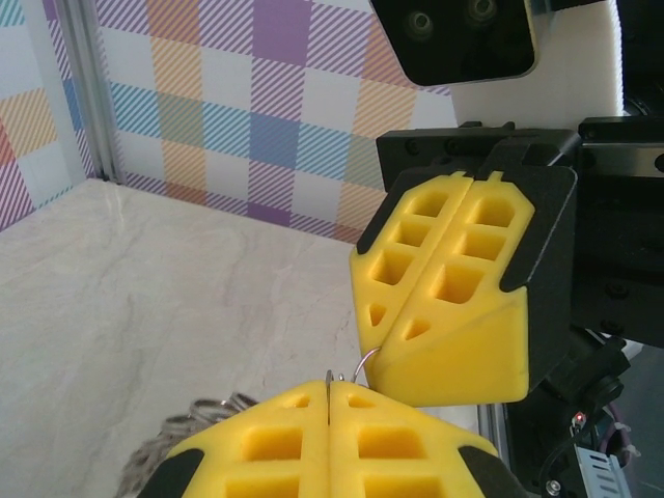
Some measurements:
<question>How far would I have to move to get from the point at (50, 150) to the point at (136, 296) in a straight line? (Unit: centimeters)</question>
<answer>~34.4 cm</answer>
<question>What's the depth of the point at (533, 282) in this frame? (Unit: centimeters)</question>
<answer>Estimated at 9.1 cm.</answer>
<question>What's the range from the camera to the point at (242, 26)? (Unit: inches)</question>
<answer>About 24.2 in from the camera.</answer>
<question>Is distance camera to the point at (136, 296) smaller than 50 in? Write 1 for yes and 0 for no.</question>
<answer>1</answer>
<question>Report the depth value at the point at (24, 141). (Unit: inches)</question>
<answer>It's roughly 24.7 in from the lens.</answer>
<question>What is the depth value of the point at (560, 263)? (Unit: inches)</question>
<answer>It's 4.0 in away.</answer>
